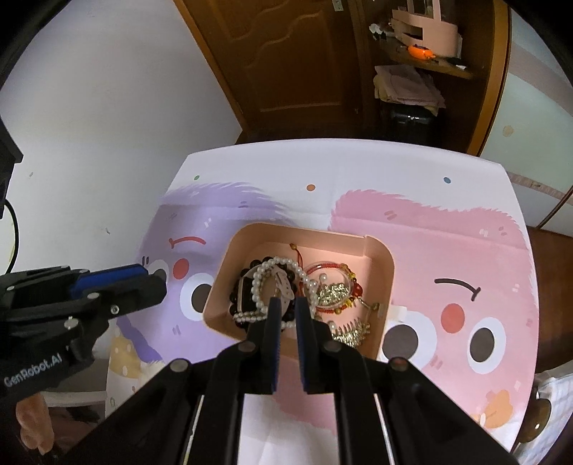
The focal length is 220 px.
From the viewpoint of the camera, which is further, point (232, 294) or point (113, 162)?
point (113, 162)

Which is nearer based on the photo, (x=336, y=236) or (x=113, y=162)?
(x=336, y=236)

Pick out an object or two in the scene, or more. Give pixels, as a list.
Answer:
- white strap-like band [246, 286]

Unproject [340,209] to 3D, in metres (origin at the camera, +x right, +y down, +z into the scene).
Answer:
(0.070, -0.049, 0.277)

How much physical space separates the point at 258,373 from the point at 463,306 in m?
0.24

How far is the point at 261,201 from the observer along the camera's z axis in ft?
1.03

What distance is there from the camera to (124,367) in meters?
0.25

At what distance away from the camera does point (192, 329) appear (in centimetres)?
25.4

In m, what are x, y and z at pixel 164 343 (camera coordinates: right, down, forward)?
(-0.173, 0.138, 0.254)

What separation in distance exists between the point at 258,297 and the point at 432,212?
24.3cm

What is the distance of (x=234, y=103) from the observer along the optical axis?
4.016 ft

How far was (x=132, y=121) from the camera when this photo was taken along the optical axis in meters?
0.63

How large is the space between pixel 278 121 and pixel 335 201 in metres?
1.33

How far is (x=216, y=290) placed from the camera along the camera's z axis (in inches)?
8.88

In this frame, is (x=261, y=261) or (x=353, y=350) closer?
(x=353, y=350)

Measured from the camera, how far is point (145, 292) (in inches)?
4.15

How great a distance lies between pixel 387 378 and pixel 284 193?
28.1 centimetres

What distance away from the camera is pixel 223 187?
1.149 ft
